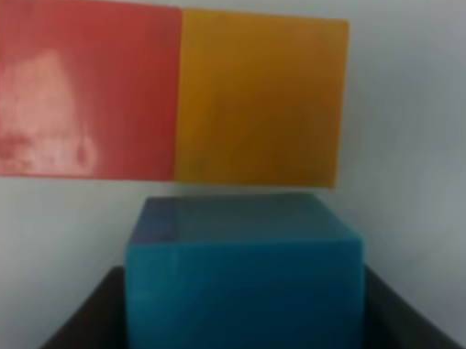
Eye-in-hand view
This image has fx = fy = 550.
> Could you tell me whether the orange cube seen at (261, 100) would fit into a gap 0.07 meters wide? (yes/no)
Yes
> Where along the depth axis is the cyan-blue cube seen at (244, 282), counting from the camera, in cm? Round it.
10
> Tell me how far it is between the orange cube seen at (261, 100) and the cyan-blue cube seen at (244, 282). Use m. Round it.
0.04
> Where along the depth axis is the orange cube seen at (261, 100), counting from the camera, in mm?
127
